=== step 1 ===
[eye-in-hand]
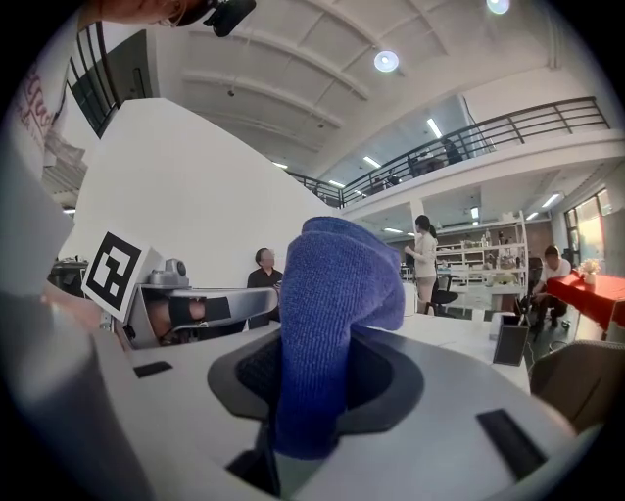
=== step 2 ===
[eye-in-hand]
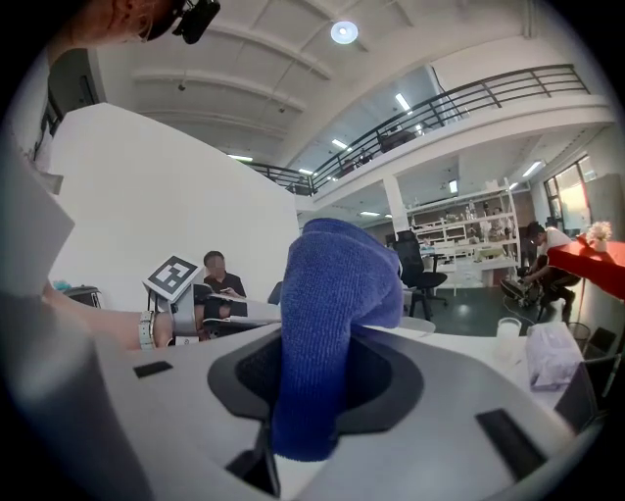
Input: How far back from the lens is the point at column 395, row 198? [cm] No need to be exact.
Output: 253
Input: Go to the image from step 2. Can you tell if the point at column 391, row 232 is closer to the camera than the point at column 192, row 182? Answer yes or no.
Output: No
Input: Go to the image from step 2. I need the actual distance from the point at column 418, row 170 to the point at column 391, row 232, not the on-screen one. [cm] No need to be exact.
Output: 481
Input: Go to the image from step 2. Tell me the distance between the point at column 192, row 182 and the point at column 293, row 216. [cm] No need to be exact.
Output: 139
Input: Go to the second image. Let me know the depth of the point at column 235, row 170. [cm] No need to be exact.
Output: 170
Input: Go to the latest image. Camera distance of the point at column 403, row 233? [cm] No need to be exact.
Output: 198
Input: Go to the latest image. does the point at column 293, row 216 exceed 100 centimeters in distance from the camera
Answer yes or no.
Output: Yes
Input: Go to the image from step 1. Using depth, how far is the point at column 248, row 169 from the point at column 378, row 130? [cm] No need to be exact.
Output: 399
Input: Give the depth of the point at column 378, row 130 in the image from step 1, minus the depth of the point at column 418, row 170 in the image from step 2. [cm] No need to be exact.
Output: 107
